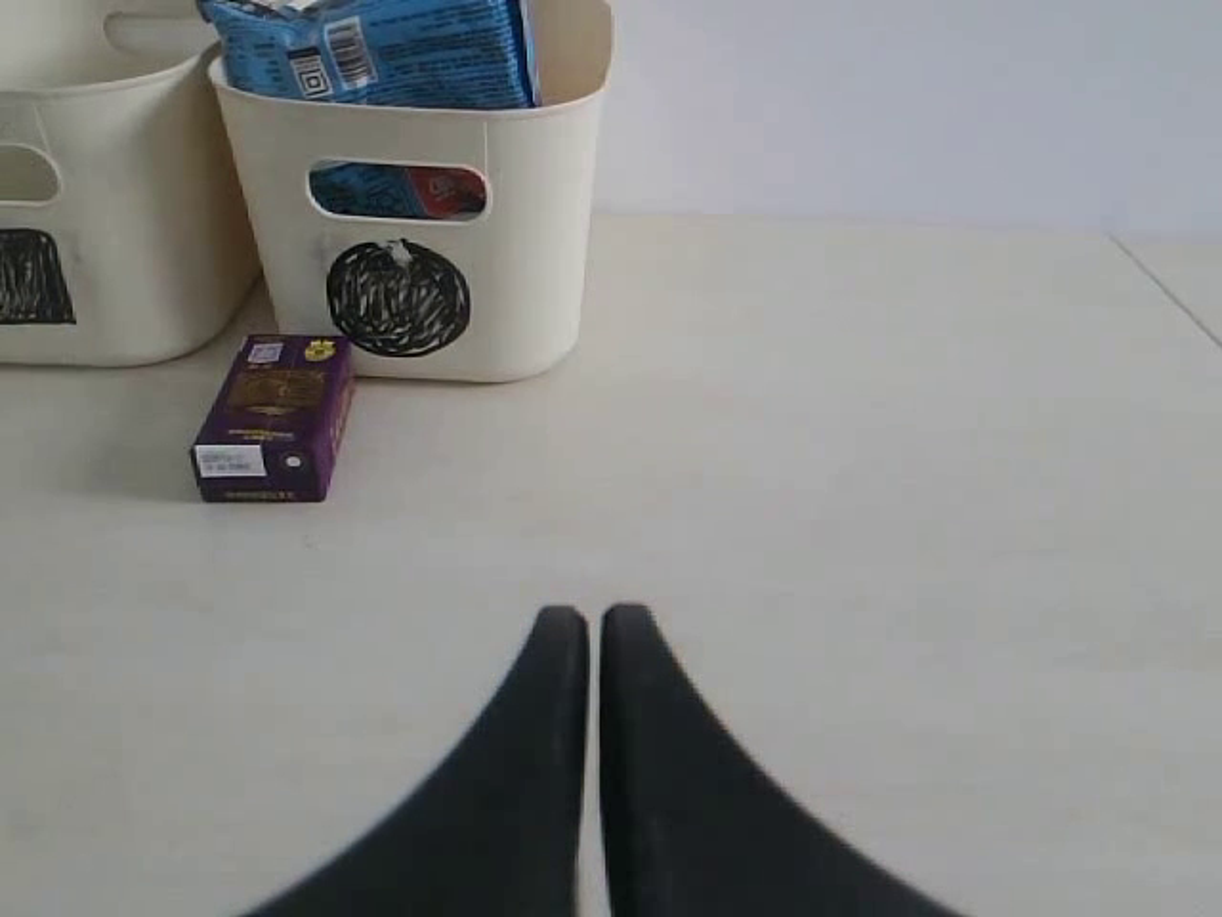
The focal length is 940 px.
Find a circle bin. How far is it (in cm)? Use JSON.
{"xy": [493, 316], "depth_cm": 44.7}
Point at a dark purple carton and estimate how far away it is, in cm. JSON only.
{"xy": [264, 447], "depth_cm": 38.2}
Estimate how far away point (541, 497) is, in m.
0.406
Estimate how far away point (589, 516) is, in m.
0.397
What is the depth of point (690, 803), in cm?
7.4
